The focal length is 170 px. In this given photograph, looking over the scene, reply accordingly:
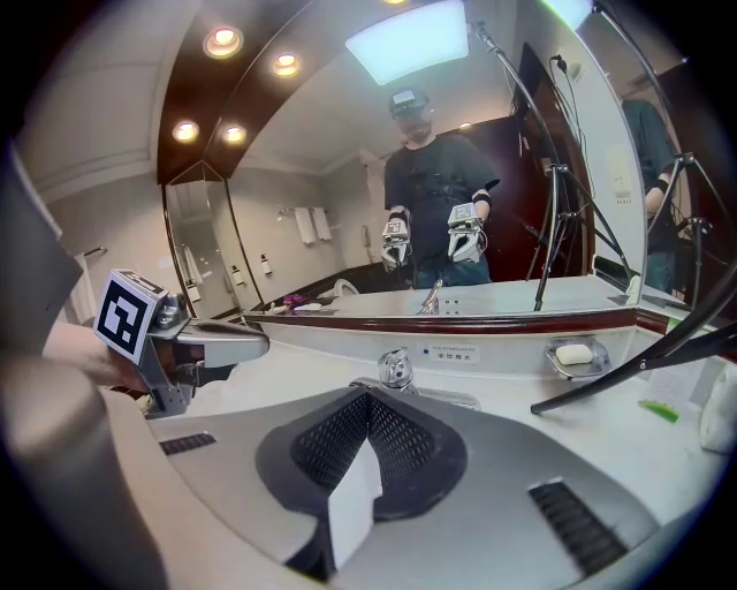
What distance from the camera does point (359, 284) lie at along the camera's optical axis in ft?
6.733

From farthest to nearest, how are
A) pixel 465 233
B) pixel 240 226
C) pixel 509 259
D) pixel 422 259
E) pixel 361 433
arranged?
pixel 240 226 → pixel 509 259 → pixel 422 259 → pixel 465 233 → pixel 361 433

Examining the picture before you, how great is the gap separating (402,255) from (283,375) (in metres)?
0.573

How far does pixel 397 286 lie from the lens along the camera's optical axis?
2.035 meters

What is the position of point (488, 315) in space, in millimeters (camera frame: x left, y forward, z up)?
(-206, 268, -29)

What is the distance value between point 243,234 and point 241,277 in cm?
35.2

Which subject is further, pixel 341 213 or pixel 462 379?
pixel 341 213

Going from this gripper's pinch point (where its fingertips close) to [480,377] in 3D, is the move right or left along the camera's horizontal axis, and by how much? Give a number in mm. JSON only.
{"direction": "right", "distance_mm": 227}

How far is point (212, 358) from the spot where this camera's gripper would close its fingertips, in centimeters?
15.1

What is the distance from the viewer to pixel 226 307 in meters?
1.142

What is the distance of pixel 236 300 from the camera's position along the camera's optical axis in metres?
1.172

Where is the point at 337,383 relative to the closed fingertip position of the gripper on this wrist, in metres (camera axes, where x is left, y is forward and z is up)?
(0.071, 0.290, -0.153)

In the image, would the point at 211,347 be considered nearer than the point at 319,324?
Yes

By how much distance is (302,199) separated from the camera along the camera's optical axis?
1.643 meters

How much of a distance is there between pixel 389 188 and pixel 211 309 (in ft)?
4.868

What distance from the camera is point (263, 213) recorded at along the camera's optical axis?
4.334 ft

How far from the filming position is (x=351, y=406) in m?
0.086

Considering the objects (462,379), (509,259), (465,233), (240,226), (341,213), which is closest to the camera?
(462,379)

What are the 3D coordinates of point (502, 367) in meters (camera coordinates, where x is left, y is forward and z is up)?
(-0.251, 0.271, -0.130)

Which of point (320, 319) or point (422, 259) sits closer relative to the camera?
point (320, 319)

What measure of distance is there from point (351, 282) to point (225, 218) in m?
1.384

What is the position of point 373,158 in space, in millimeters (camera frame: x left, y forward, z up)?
(-40, 1621, 1549)

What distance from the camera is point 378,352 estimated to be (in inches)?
16.47

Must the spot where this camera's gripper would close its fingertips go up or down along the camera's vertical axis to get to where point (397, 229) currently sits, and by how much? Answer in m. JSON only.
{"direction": "up", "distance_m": 0.322}

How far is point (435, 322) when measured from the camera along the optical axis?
12.38 inches

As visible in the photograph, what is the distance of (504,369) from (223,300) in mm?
1648

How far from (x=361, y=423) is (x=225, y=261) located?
153.5 centimetres
